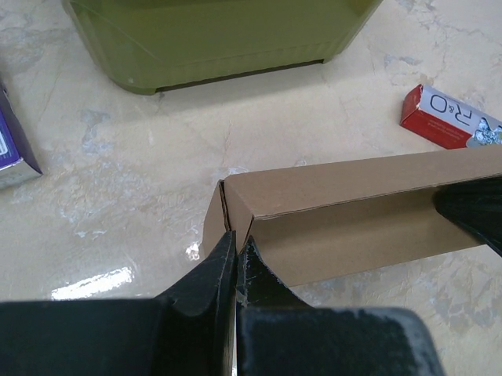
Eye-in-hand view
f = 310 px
Suppose a robot must pull the box at x=332, y=219, not push it, so it ends up further off-centre in the image. Which side of the box at x=332, y=219 should the gripper hold, left or right? Answer in JSON.

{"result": "right"}

Scanning sideways across the image, starting from which edge, left or right, would the box at x=332, y=219 turn up sooner? Answer in JSON.

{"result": "right"}

